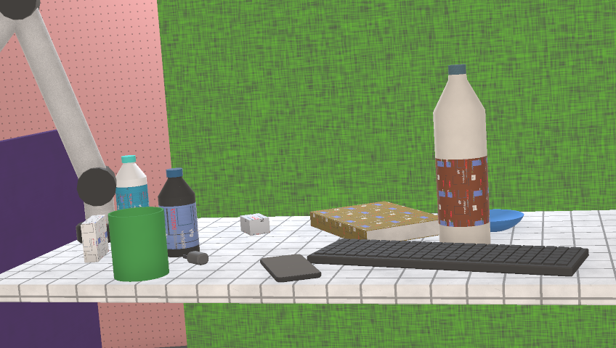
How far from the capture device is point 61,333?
2004 millimetres

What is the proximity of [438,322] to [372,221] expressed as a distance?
66.4 cm

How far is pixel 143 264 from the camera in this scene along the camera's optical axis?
1512 mm

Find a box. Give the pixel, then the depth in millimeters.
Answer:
(255,224), 1823 millimeters

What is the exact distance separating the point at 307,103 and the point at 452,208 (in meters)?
0.796

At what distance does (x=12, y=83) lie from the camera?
4.063m

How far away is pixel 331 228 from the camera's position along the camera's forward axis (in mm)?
1787

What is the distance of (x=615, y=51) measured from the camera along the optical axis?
210.3 centimetres

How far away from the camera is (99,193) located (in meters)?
1.837

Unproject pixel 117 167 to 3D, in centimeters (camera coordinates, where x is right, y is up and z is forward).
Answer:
(-84.1, 3.0, 412.0)

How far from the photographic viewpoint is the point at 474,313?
89.49 inches

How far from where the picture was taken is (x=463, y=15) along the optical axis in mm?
2174

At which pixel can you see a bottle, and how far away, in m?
(131, 185), 1.957 m

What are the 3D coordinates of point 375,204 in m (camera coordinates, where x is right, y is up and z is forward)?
(0.139, -0.062, 1.914)

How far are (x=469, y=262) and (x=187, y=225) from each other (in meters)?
0.522

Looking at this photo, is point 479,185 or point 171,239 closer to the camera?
point 479,185

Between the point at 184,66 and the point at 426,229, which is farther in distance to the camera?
the point at 184,66

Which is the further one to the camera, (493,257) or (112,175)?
(112,175)

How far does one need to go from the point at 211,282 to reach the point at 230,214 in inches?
36.23
